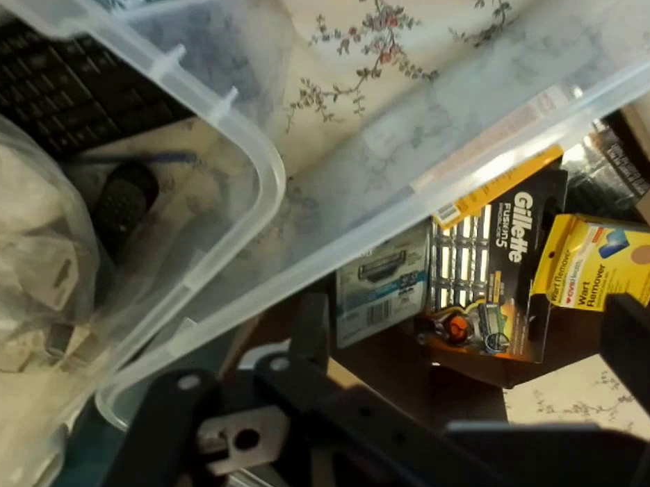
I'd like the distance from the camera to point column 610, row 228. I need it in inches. 15.8 in
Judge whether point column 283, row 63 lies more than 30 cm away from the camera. yes
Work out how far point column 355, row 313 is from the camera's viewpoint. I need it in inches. 18.5 in
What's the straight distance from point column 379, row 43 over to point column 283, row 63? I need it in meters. 0.092 m
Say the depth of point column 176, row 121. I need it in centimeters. 53.1 cm
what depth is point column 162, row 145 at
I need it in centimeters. 55.3 cm
